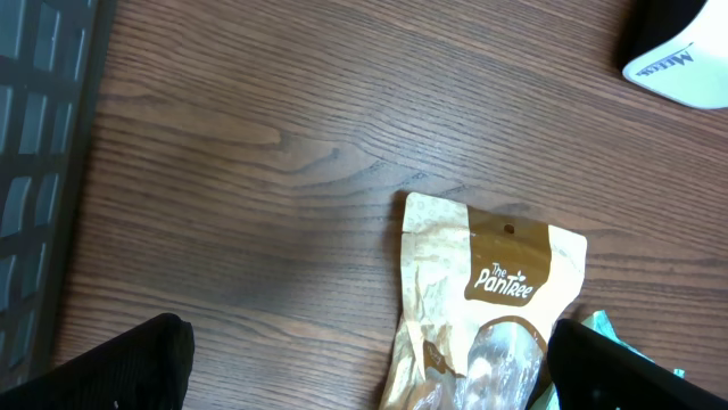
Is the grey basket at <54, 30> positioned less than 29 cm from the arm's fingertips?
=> yes
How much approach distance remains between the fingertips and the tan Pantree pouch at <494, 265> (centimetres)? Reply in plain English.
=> Measured along the approach axis, the fingertips are short of the tan Pantree pouch at <494, 265> by 12.4 cm.
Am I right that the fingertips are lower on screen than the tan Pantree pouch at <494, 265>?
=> Yes.
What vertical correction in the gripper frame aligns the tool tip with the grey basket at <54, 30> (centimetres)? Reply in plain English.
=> In the gripper frame, the vertical correction needed to align with the grey basket at <54, 30> is 7.1 cm up.
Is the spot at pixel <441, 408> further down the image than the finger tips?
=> Yes.
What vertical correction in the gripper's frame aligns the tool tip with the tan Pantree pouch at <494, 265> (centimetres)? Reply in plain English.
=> The up/down offset of the tan Pantree pouch at <494, 265> from the tool axis, in the gripper's own frame, is 6.5 cm down.
